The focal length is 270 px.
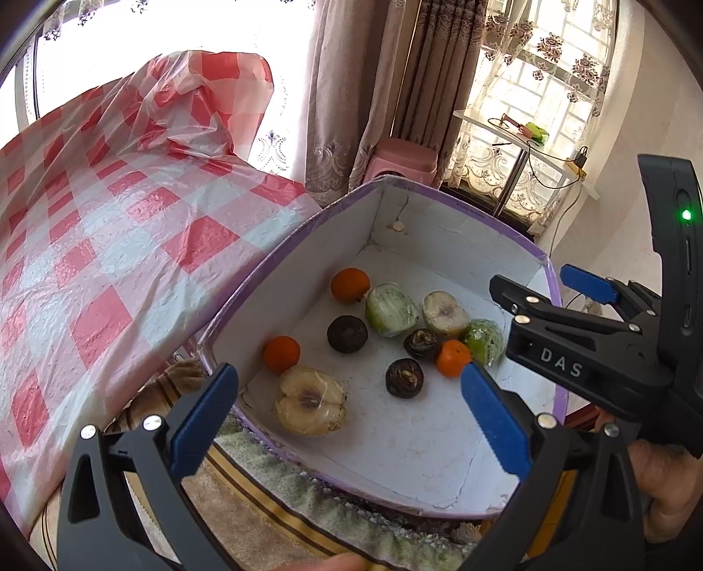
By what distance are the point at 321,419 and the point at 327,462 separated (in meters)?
0.046

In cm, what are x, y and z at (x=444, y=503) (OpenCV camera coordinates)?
(8.9, 20.1, 18.3)

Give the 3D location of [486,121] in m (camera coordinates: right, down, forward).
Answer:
(0.575, -0.706, 0.873)

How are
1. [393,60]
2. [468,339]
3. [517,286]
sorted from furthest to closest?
[393,60] → [468,339] → [517,286]

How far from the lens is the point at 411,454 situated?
0.708 ft

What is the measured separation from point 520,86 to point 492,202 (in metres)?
0.841

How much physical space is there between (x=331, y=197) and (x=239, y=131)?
88.4cm

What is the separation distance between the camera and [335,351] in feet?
0.914

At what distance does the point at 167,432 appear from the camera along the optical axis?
0.189ft

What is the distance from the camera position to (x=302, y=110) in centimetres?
88.7

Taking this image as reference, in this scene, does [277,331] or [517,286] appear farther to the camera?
[277,331]

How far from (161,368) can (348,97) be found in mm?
1020

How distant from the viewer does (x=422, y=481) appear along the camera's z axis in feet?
0.652

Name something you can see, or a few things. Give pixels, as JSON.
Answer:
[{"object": "red-and-white checked plastic cloth", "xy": [88, 246]}, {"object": "striped towel", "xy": [264, 518]}]

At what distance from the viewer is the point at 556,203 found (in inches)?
48.03

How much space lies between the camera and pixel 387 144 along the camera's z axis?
1.045 meters

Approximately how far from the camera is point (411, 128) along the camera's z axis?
128.1 centimetres

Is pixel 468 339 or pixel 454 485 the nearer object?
pixel 454 485
